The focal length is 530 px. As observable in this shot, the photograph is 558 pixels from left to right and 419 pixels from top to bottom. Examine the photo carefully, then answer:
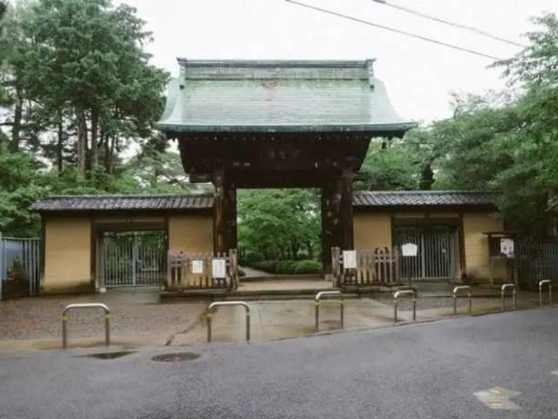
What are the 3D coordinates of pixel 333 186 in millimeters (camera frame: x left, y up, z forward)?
(-2123, 904, 20755)

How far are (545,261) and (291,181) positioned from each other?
9948 millimetres

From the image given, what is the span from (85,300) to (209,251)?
4.82 metres

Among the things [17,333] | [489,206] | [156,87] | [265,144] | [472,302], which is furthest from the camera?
[156,87]

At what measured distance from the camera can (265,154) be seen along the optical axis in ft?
59.4

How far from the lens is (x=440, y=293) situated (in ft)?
57.6

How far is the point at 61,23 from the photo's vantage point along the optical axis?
28.5m

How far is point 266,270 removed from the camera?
110ft

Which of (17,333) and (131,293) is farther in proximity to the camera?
(131,293)

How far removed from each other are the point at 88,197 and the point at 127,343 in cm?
1236

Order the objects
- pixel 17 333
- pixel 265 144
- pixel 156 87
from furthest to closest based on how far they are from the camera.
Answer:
1. pixel 156 87
2. pixel 265 144
3. pixel 17 333

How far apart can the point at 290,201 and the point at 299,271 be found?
3.68 meters

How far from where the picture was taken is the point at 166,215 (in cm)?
2021

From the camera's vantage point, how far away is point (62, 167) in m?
35.0

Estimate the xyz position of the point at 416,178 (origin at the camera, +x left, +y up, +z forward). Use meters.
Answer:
(-7.68, 1.75, 29.86)

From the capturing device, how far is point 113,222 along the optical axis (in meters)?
20.3

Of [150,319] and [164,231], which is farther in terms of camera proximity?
[164,231]

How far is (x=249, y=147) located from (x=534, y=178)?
30.2 ft

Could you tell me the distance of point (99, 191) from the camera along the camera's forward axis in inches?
1078

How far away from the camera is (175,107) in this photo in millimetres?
18633

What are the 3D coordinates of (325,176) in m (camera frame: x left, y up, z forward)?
(-1.78, 1.26, 20.44)

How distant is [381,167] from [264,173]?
11.2 m
